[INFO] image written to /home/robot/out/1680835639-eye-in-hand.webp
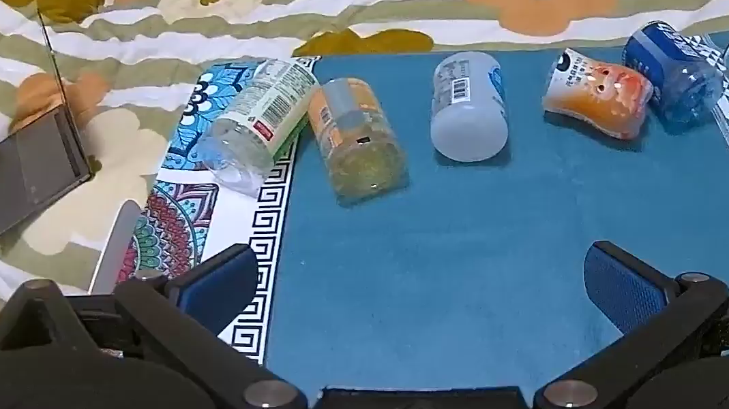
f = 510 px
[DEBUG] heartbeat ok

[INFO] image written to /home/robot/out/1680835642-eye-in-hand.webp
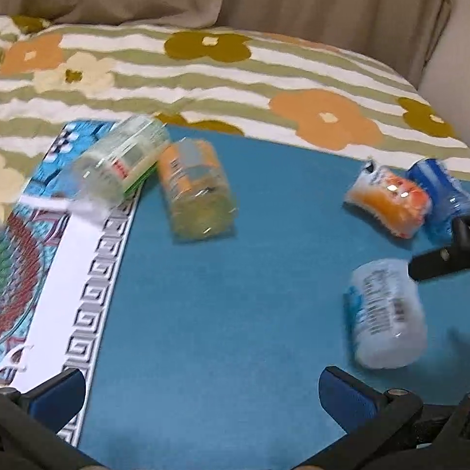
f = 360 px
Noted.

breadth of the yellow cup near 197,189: 0.055 m
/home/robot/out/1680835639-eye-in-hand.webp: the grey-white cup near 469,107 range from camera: 0.375 m
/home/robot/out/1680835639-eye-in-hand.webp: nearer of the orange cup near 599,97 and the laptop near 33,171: The orange cup
